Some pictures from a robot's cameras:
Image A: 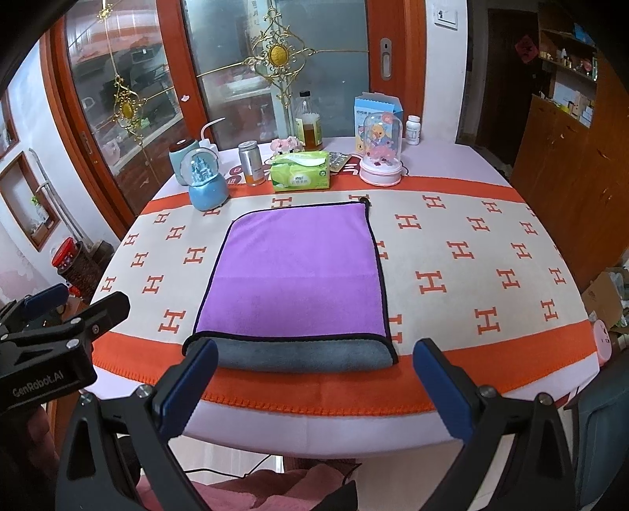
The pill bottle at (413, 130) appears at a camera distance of 65.5 centimeters.
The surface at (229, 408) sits 26.5 centimeters from the camera.
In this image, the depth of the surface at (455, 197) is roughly 49.9 centimeters.
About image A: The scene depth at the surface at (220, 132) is 77.6 centimeters.
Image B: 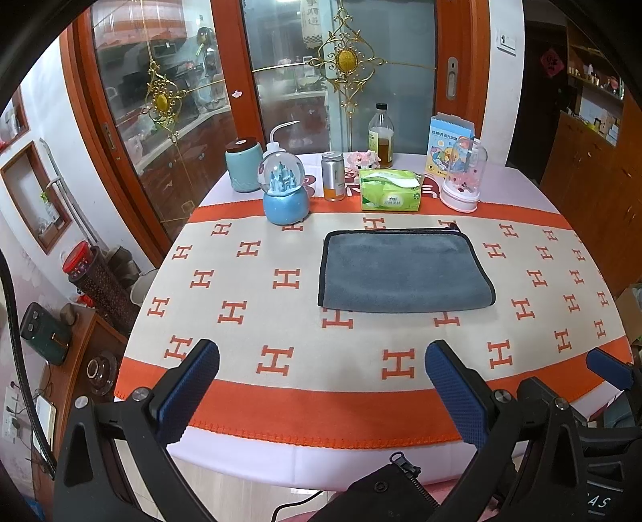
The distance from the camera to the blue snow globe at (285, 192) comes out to 47.8 centimeters.
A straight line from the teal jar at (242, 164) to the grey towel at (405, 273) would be 47.9 centimeters long.
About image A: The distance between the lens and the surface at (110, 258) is 121.7 centimeters.
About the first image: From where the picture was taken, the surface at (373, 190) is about 52.5 centimeters away.
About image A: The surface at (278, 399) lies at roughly 27.1 centimeters from the camera.
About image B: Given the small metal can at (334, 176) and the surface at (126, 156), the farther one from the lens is the surface at (126, 156).
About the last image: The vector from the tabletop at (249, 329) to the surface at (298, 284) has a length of 11.2 centimeters.
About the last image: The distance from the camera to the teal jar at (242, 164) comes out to 57.9 centimeters.
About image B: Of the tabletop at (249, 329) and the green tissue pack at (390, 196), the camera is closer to the tabletop.
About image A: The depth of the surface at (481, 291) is 33.6 centimeters.
